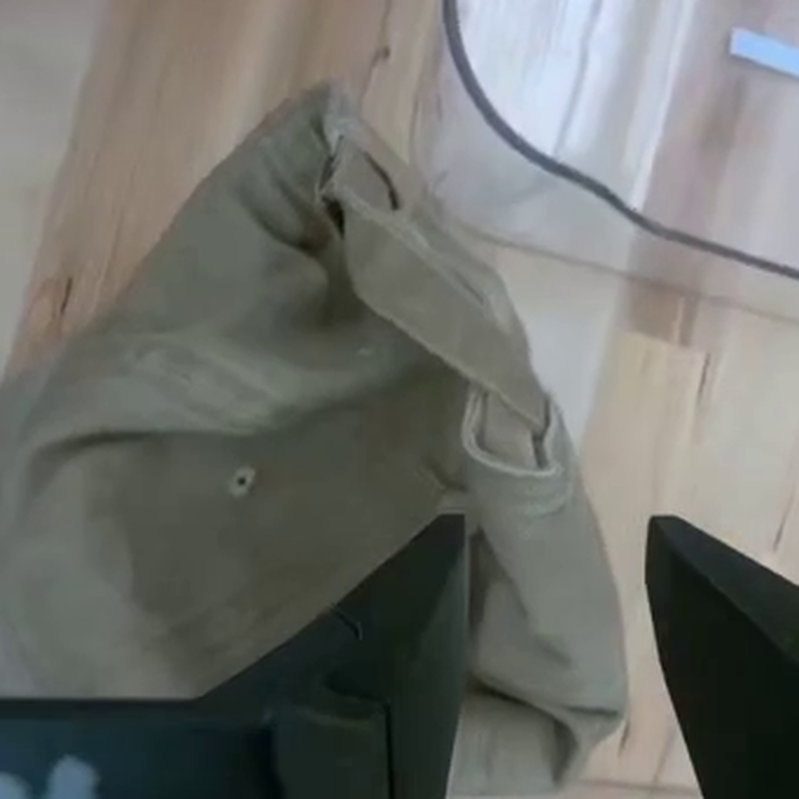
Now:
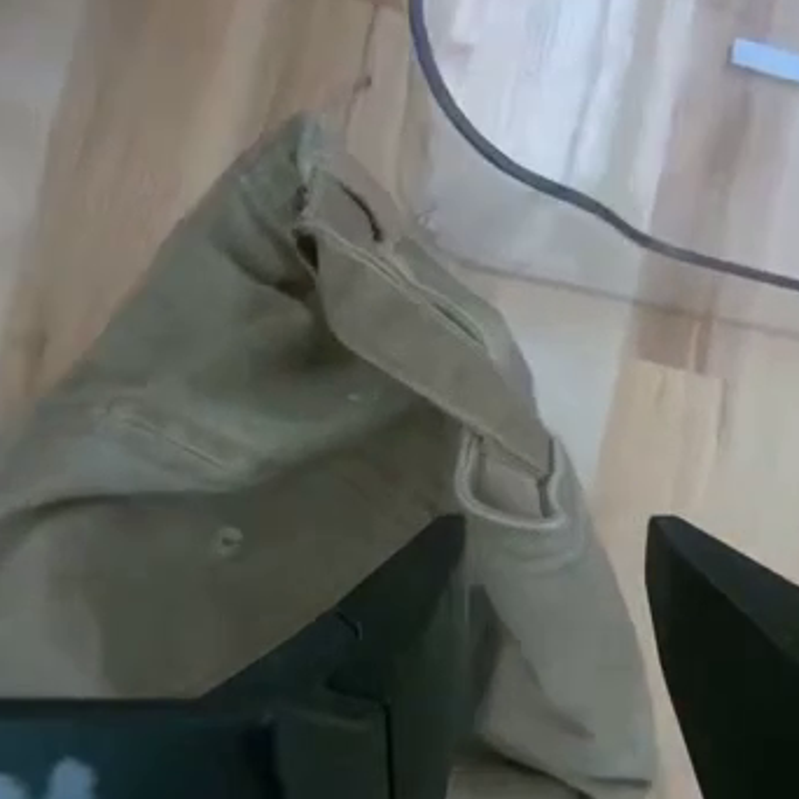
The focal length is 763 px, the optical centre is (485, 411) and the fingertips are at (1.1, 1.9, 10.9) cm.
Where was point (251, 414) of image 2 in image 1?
[272, 364]
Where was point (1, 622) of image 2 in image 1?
[39, 546]
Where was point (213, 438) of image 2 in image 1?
[237, 384]
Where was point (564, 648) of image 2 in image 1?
[550, 582]
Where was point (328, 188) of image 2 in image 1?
[353, 156]
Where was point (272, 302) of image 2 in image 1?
[291, 260]
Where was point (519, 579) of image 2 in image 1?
[513, 520]
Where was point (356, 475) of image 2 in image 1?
[366, 424]
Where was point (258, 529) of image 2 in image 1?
[273, 470]
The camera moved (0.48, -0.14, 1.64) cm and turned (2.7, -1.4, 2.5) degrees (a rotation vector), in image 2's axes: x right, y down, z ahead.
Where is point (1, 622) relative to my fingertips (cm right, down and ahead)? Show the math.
Match in image 1: (39, 546)
Lens distortion: small
Corrected for the turn = (39, 546) rotated by (-2.7, 1.4, -2.5) degrees = (66, 600)
Parallax in x = 66 - 1 = 65 px
Pixels from centre = 66 - 485 = -419 px
Depth = (focal length * move right - pixels from centre * move ahead) / parallax = (763 * 0.48 - (-419) * 1.64) / 65 = (366.24 - (-687.16)) / 65 = 1053.4 / 65 = 16.2 cm
Right of the camera = (x - centre x) * depth / focal length = (1 - 485) * 16.2 / 763 = -10.3 cm
Down from the camera = (y - centre y) * depth / focal length = (622 - 411) * 16.2 / 763 = 4.5 cm
Offset = (right, down, depth) - fingertips = (-10.3, 4.5, 16.2) - (1.1, 1.9, 10.9) = (-11.4, 2.6, 5.3) cm
Would closing now pinch that exact spot? no
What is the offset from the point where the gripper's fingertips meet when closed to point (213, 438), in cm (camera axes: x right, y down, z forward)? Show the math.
Match in image 1: (237, 384)
Lens distortion: small
Corrected for the turn = (237, 384) rotated by (-2.7, 1.4, -2.5) degrees = (257, 430)
Parallax in x = 257 - 213 = 44 px
Pixels from centre = 257 - 485 = -228 px
Depth = (focal length * move right - pixels from centre * move ahead) / parallax = (763 * 0.48 - (-228) * 1.64) / 44 = (366.24 - (-373.92)) / 44 = 740.16 / 44 = 16.8 cm
Right of the camera = (x - centre x) * depth / focal length = (213 - 485) * 16.8 / 763 = -6.0 cm
Down from the camera = (y - centre y) * depth / focal length = (438 - 411) * 16.8 / 763 = 0.6 cm
Offset = (right, down, depth) - fingertips = (-6.0, 0.6, 16.8) - (1.1, 1.9, 10.9) = (-7.1, -1.3, 5.9) cm
Would closing now pinch that exact spot? no
